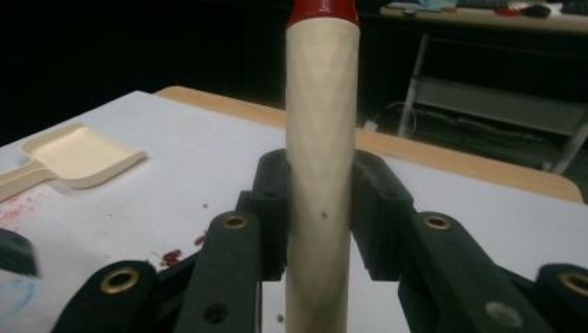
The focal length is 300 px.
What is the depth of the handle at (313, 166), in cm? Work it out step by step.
Real size ≈ 1.9 cm
Edges: (290, 166), (351, 166)
Apparent size = 351 − 290 = 61 px
Distance from the camera = focal length × real size / apparent size = 300 × 1.9 / 61 = 9.3 cm
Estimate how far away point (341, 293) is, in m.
0.096
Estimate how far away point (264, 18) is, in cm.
158.3
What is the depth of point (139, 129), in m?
0.515
